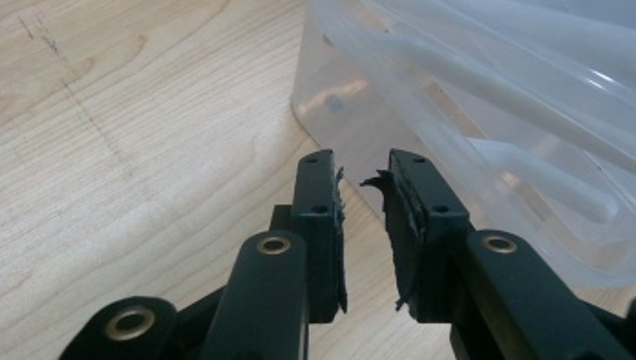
Prompt: Depth-wise, which is further back, the spot at pixel (313, 225) or the spot at pixel (249, 79)?
Response: I think the spot at pixel (249, 79).

Prompt: If you measured from the camera, would the spot at pixel (178, 320) or the spot at pixel (97, 245) be closer?
Response: The spot at pixel (178, 320), it seems.

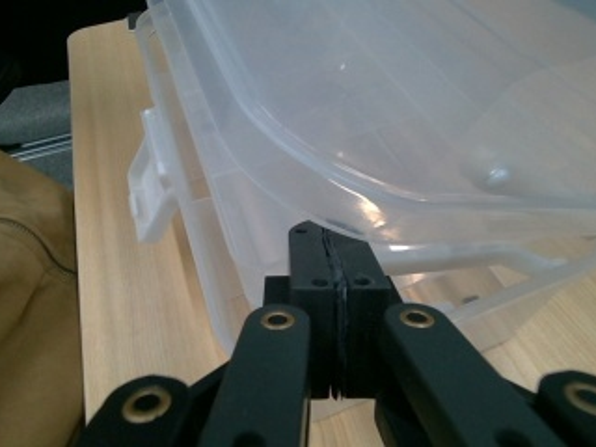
Prompt: Depth-wise, which is further back, the spot at pixel (550, 352) or the spot at pixel (453, 425)?
Response: I think the spot at pixel (550, 352).

Prompt: If you measured from the camera, would the spot at pixel (140, 218) or the spot at pixel (380, 343) be closer?
Response: The spot at pixel (380, 343), it seems.

